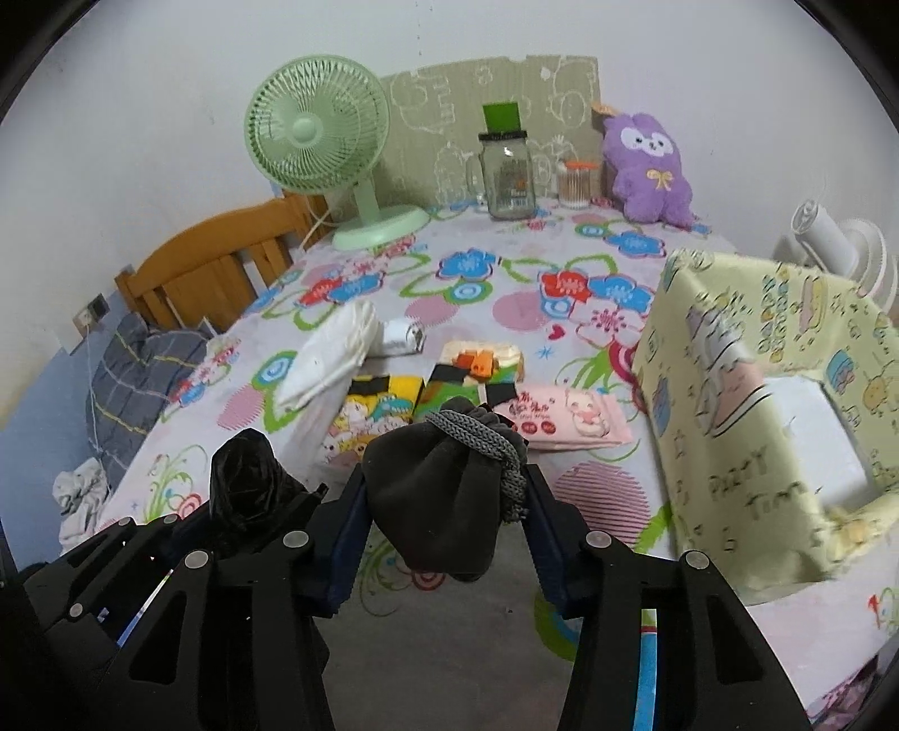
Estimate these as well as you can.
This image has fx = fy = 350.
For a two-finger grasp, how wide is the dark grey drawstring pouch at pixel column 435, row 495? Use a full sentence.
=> The real-world width of the dark grey drawstring pouch at pixel column 435, row 495 is close to 5.3 centimetres.
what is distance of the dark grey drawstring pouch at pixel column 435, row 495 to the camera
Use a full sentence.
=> Measured from the camera, the dark grey drawstring pouch at pixel column 435, row 495 is 9.8 centimetres away.
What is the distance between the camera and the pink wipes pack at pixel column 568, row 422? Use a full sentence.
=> The camera sees the pink wipes pack at pixel column 568, row 422 at a depth of 17.5 centimetres.
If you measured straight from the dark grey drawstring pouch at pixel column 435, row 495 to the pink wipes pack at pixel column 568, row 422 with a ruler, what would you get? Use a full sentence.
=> A straight line from the dark grey drawstring pouch at pixel column 435, row 495 to the pink wipes pack at pixel column 568, row 422 would be 10.3 centimetres long.
